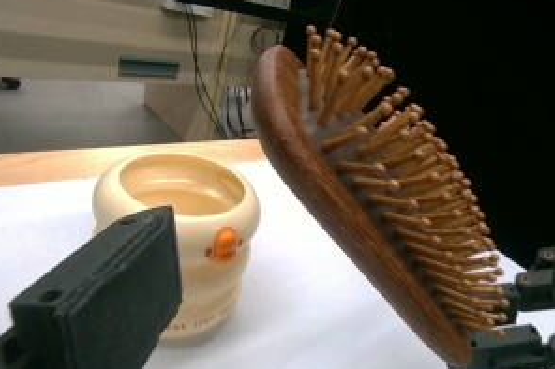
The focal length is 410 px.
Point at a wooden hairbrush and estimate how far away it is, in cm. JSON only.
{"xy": [340, 152], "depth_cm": 11.6}
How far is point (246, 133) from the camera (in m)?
2.01
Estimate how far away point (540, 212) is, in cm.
119.6
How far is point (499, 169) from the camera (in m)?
1.27
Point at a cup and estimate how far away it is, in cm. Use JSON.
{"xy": [184, 182], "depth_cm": 29.4}
